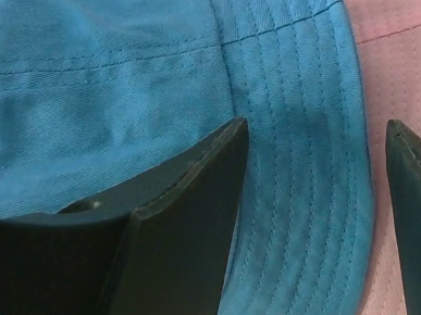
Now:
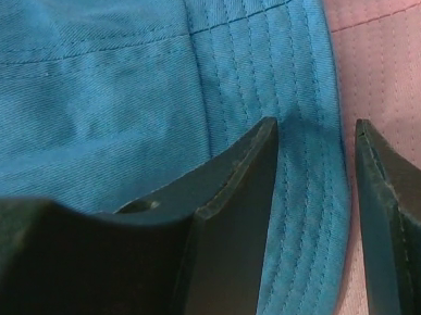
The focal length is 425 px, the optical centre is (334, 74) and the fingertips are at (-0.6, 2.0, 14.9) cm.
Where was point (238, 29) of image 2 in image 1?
[267, 41]
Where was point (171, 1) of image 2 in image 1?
[202, 14]
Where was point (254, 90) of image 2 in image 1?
[282, 99]
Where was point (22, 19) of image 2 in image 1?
[62, 28]
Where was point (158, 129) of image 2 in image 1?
[190, 136]
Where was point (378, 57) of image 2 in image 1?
[399, 68]
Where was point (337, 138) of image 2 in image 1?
[363, 145]
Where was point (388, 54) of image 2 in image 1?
[410, 66]
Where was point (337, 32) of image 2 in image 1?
[360, 44]
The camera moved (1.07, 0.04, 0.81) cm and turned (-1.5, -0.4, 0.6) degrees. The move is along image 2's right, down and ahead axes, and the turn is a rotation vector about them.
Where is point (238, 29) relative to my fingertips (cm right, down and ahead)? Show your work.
Match in image 1: (267, 41)
Lens distortion: small
Without the rotation = (267, 41) rotated by (1.5, 0.4, -0.6) degrees = (269, 31)
Shift in x = 269 - 238 = 31 px
Pixels from centre = 269 - 334 = -65 px
Depth = (focal length * move right - pixels from centre * move ahead) / shift = (425 * 1.07 - (-65) * 0.81) / 31 = (454.75 - (-52.65)) / 31 = 507.4 / 31 = 16.4 cm
Right of the camera = (x - centre x) * depth / focal length = (238 - 334) * 16.4 / 425 = -3.7 cm
Down from the camera = (y - centre y) * depth / focal length = (29 - 74) * 16.4 / 425 = -1.7 cm
From the fingertips = (right, down, depth) - fingertips = (-3.7, -1.7, 16.4) - (-0.6, 2.0, 14.9) = (-3.1, -3.7, 1.5) cm
Would the fingertips close on that exact spot? no
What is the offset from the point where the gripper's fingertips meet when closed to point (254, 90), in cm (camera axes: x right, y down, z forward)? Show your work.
Match in image 1: (282, 99)
Lens distortion: small
Without the rotation = (282, 99) rotated by (1.5, 0.4, -0.6) degrees = (285, 88)
Shift in x = 285 - 254 = 31 px
Pixels from centre = 285 - 334 = -49 px
Depth = (focal length * move right - pixels from centre * move ahead) / shift = (425 * 1.07 - (-49) * 0.81) / 31 = (454.75 - (-39.69)) / 31 = 494.44 / 31 = 15.9 cm
Right of the camera = (x - centre x) * depth / focal length = (254 - 334) * 15.9 / 425 = -3.0 cm
Down from the camera = (y - centre y) * depth / focal length = (90 - 74) * 15.9 / 425 = 0.6 cm
From the fingertips = (right, down, depth) - fingertips = (-3.0, 0.6, 15.9) - (-0.6, 2.0, 14.9) = (-2.4, -1.4, 1.0) cm
Would the fingertips close on that exact spot? no
